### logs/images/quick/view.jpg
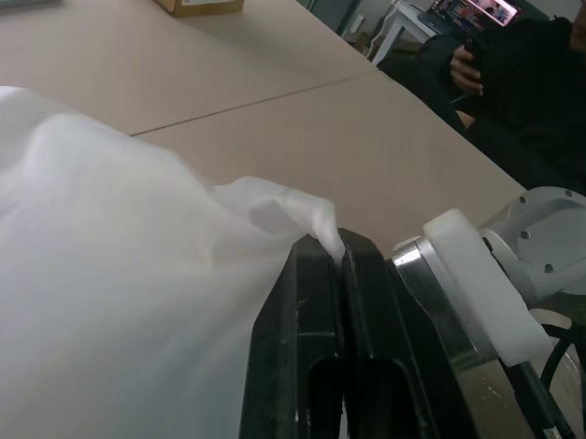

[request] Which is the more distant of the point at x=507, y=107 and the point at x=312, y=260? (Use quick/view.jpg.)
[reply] It's the point at x=507, y=107.
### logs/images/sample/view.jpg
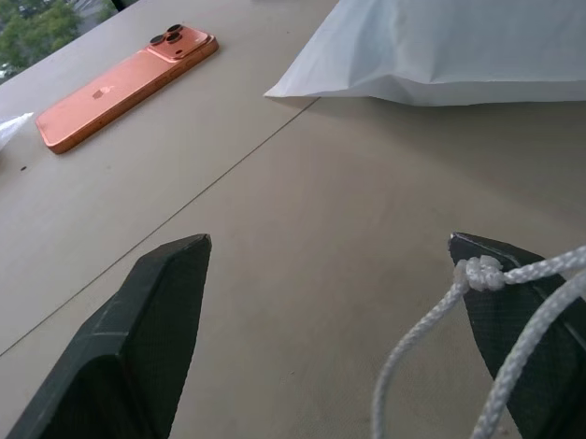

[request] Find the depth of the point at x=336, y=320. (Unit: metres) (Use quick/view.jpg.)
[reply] It's 0.062 m away.
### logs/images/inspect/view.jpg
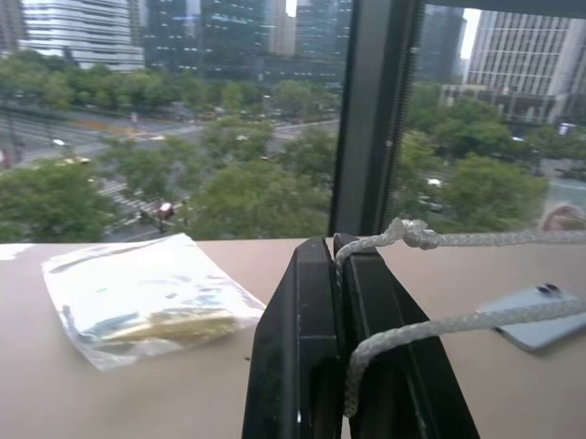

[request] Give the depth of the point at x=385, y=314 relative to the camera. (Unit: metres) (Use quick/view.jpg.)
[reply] About 0.062 m.
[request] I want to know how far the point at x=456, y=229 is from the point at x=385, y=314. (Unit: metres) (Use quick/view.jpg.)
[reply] Approximately 0.075 m.
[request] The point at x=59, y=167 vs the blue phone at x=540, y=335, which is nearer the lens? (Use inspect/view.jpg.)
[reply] Going with the blue phone at x=540, y=335.
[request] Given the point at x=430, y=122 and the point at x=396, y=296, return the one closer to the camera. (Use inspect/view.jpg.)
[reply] The point at x=396, y=296 sits closer.
